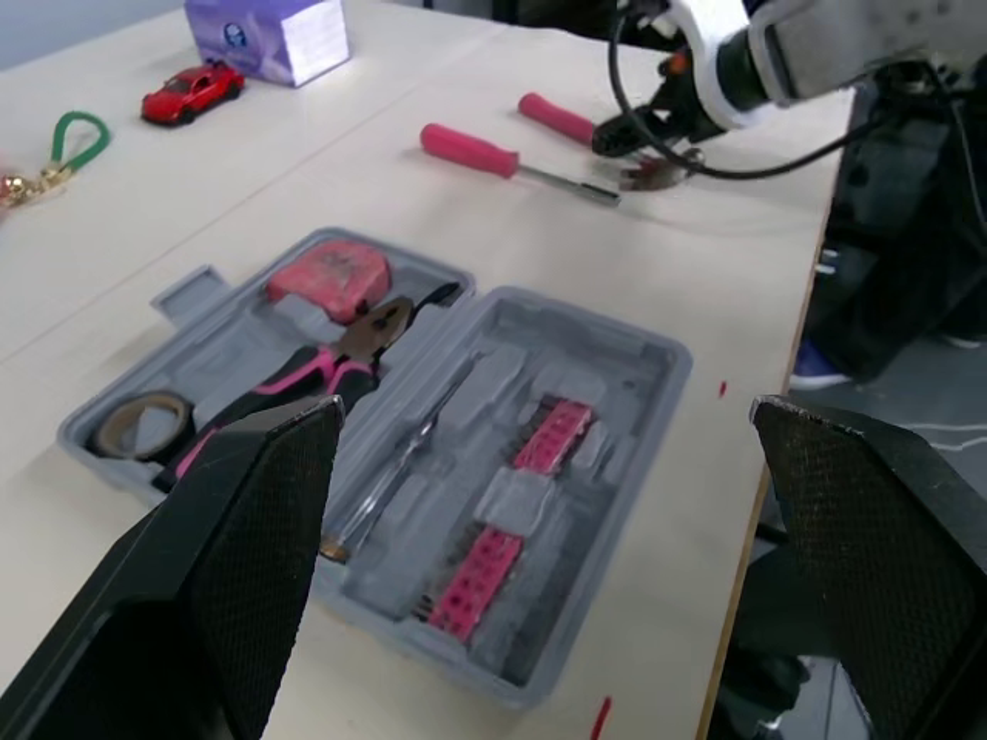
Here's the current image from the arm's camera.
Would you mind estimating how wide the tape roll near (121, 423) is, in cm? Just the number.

4.2

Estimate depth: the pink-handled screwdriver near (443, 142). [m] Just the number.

0.479

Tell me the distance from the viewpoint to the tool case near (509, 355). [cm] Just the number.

31.5

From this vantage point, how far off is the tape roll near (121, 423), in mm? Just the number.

277

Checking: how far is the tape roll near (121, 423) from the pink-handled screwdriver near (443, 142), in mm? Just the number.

317

